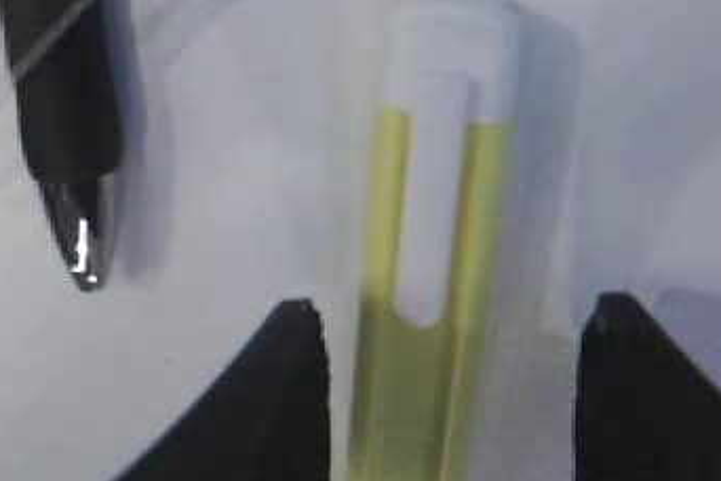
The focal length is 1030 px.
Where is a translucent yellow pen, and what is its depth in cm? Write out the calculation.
Location: (418, 382)
Edge pixels: (360, 323), (483, 336)
Span in pixels = √((483 − 360)² + (336 − 323)²) = 124 px
Physical span ≈ 1.5 cm
Depth = focal length × physical span ÷ span in pixels = 1030 × 1.5 ÷ 124 = 12.5 cm
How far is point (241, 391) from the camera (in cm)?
9.3
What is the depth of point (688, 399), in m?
0.092
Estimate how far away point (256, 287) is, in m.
0.136
